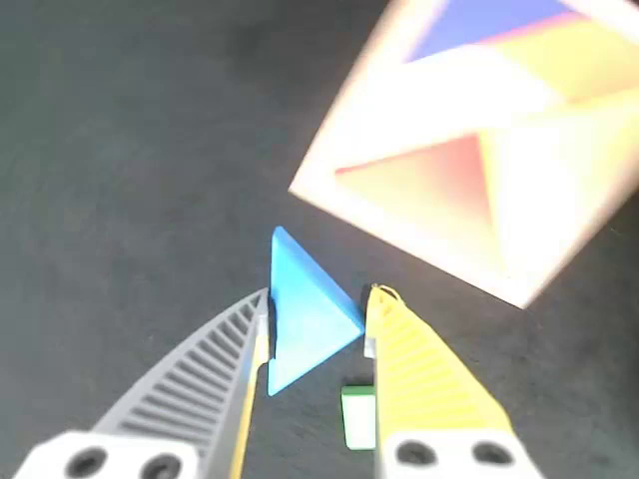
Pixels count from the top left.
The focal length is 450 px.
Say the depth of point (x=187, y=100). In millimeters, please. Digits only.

199

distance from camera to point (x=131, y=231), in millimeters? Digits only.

227

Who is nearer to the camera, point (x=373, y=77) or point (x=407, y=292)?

point (x=373, y=77)

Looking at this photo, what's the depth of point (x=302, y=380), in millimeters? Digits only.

246

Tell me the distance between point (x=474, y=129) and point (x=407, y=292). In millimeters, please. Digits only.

81

